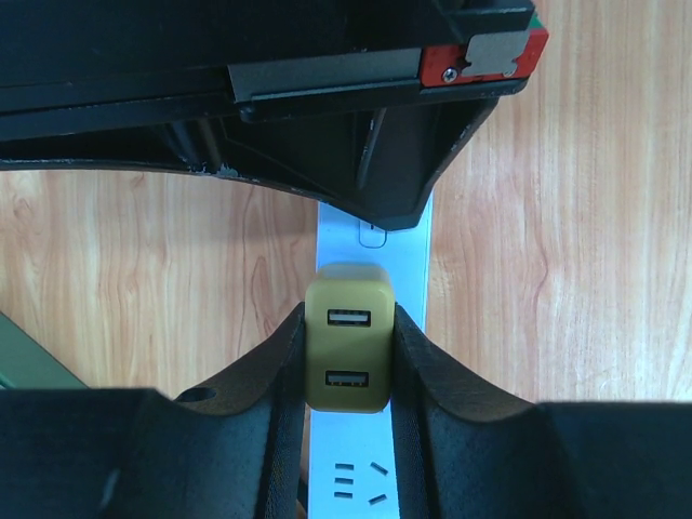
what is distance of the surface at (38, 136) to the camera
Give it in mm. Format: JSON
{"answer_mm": 69}
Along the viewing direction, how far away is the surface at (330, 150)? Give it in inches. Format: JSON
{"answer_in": 4.2}
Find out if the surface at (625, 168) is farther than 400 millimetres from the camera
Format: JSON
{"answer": false}
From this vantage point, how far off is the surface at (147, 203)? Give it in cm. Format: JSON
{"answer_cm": 21.4}
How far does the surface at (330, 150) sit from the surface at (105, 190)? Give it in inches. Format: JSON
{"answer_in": 6.6}
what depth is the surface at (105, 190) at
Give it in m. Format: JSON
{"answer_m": 0.218}
